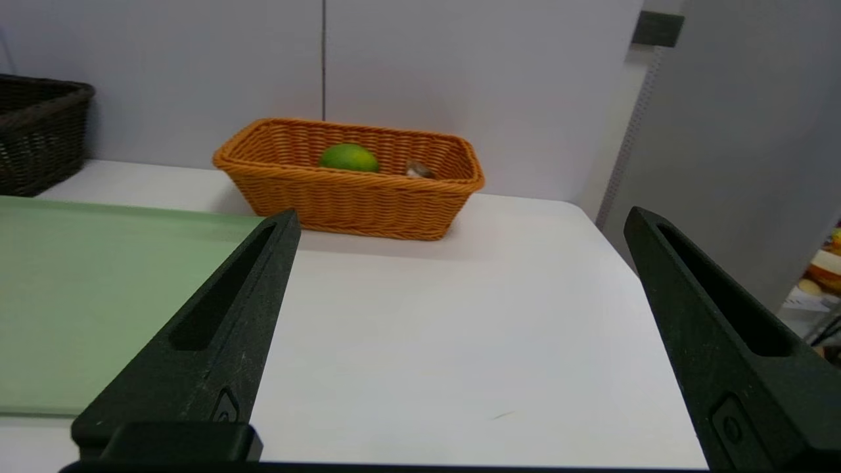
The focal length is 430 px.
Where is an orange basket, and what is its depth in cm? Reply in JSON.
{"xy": [389, 204], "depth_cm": 46.6}
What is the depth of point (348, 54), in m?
0.557
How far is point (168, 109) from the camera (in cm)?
58.5
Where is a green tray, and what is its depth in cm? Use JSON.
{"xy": [106, 265], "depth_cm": 39.0}
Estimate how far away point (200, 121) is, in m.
0.594
